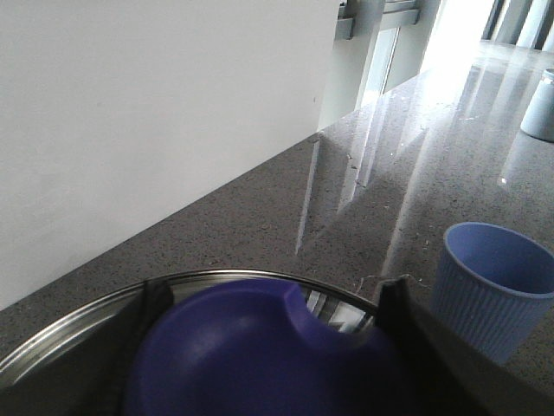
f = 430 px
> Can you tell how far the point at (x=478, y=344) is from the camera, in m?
I'd estimate 0.301 meters.
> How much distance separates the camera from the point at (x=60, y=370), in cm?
Looks like 6.9 centimeters.
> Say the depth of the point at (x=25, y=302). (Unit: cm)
34.6 centimeters or so.
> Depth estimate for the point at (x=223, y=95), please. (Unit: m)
Estimated at 0.480 meters.
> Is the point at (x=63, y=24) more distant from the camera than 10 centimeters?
yes
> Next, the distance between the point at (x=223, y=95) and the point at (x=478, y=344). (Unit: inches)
That's roughly 13.5 inches.
